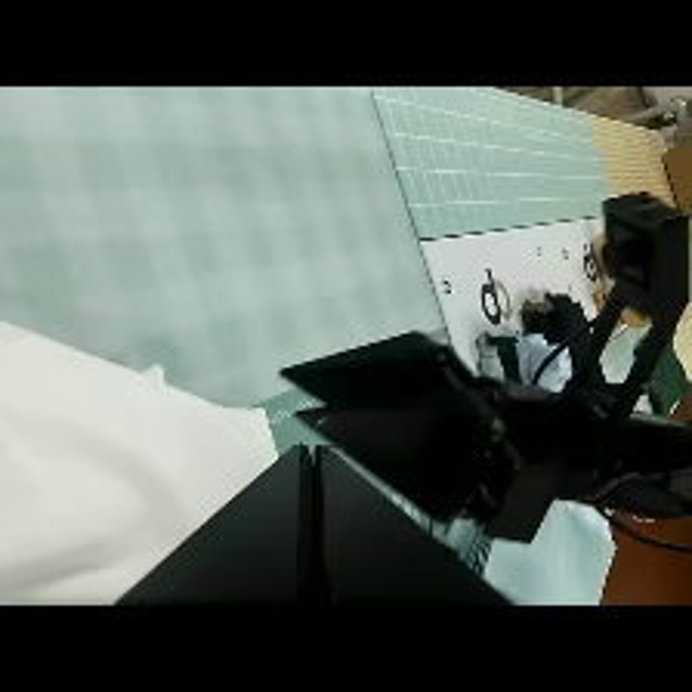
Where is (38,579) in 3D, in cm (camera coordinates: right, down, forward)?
(-17.0, 13.3, 44.5)

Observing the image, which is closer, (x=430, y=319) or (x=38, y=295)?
(x=38, y=295)

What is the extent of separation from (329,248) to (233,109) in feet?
0.564

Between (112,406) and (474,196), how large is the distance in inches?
31.63

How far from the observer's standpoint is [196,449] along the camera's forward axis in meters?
0.569

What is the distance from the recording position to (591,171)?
5.958 ft

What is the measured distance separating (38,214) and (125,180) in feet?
0.300

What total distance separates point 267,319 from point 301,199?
163 millimetres

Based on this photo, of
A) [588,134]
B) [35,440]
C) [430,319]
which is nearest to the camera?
[35,440]

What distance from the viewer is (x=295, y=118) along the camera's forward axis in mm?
800

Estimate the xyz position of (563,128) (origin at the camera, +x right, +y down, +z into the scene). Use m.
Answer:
(0.554, -0.528, 1.701)

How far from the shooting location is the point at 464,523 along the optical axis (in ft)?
2.659

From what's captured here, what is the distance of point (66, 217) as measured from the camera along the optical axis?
52.6 cm

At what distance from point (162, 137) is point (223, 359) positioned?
0.641 ft

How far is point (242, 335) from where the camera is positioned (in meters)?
0.646

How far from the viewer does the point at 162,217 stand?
1.976 ft

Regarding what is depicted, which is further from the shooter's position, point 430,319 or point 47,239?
point 430,319

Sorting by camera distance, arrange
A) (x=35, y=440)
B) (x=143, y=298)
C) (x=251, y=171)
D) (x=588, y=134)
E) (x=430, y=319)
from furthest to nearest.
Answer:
(x=588, y=134) > (x=430, y=319) > (x=251, y=171) > (x=143, y=298) > (x=35, y=440)

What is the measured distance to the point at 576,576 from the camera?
36.87 inches

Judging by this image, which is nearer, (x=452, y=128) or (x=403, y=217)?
(x=403, y=217)

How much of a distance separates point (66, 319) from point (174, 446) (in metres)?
0.121

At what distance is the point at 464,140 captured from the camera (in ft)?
3.904

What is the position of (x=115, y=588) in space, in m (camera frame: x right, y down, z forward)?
(-0.135, 0.151, 0.484)
